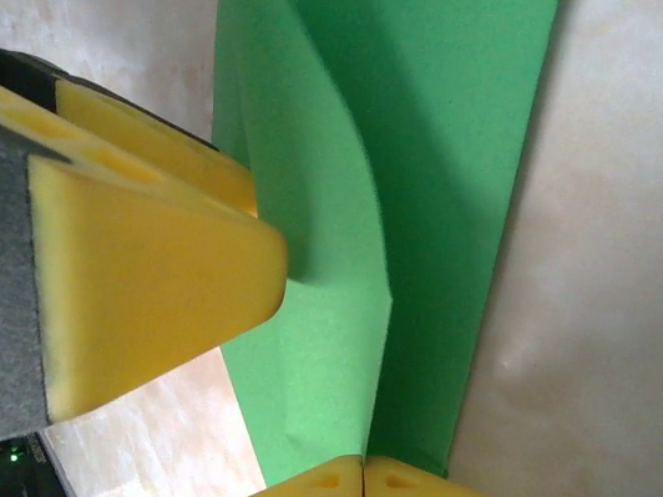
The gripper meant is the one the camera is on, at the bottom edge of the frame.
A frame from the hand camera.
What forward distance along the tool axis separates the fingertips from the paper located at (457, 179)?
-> 1.5 centimetres
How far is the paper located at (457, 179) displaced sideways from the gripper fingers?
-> 1.6 centimetres right
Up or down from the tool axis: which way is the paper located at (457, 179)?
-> up
